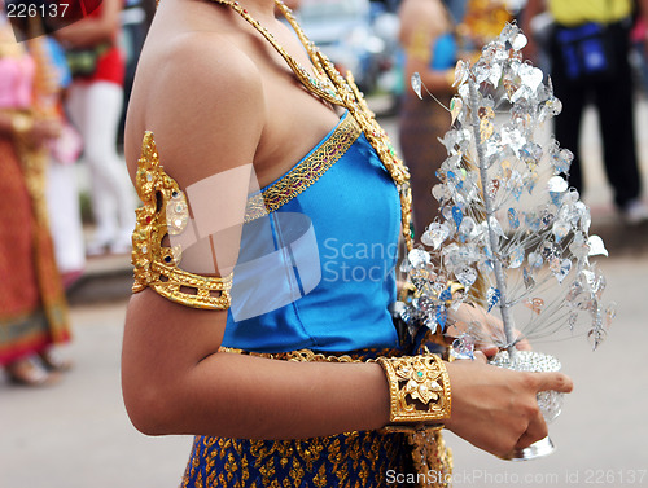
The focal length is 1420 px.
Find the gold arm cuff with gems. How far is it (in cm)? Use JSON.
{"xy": [416, 390], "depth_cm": 119.9}
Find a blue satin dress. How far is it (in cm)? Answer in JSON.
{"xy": [322, 255], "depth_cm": 124.6}
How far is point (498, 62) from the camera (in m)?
1.275
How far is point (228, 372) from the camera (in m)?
1.157
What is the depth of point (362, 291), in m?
1.290
